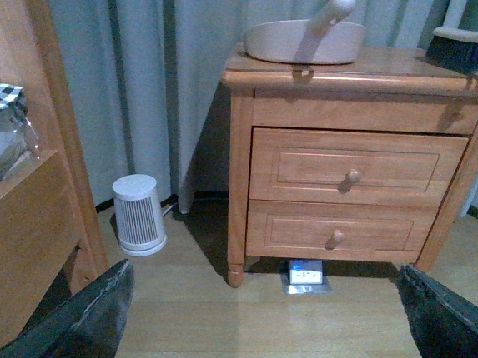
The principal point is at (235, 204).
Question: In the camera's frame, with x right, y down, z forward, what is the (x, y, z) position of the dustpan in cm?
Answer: (11.5, -26.8, 53.6)

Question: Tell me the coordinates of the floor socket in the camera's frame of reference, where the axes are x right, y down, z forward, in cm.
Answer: (16.8, 16.6, 78.8)

